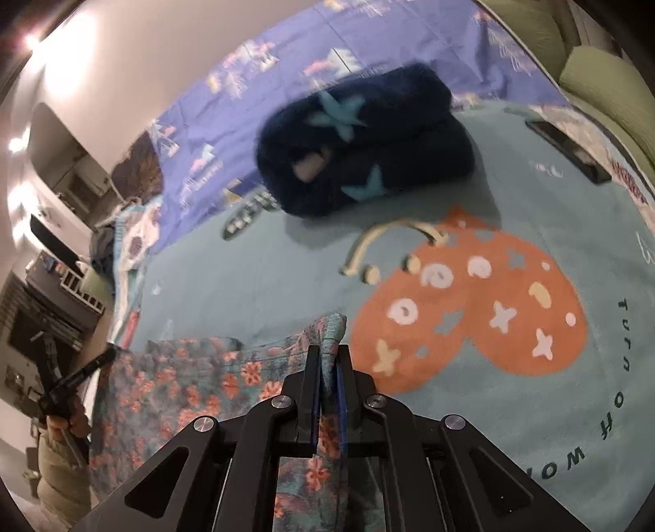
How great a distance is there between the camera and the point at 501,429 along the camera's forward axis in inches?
3.46

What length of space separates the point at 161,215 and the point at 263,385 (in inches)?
42.49

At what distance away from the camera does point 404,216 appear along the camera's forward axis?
0.186m

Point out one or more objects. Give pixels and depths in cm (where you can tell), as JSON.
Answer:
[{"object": "dark phone", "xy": [568, 151]}, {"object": "rolled dark blue star blanket", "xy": [364, 138], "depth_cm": 17.4}]

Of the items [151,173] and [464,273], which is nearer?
[464,273]

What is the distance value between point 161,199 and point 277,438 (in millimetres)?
1243

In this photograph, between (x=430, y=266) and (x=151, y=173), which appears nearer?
(x=430, y=266)

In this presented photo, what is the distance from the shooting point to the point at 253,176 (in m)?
0.539

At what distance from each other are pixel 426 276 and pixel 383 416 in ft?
0.335

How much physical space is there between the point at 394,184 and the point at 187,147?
106.1 cm

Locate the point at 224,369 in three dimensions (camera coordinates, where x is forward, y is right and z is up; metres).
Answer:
(0.177, -0.081, -0.062)

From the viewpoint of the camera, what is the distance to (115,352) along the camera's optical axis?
0.951 ft

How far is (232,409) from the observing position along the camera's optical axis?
15.2cm

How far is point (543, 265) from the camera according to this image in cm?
11.8

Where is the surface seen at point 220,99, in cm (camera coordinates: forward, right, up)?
(72.2, -42.7, 74.7)

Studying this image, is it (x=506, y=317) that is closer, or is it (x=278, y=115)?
(x=506, y=317)

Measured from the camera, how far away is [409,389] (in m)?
0.121

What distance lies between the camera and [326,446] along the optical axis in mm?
105
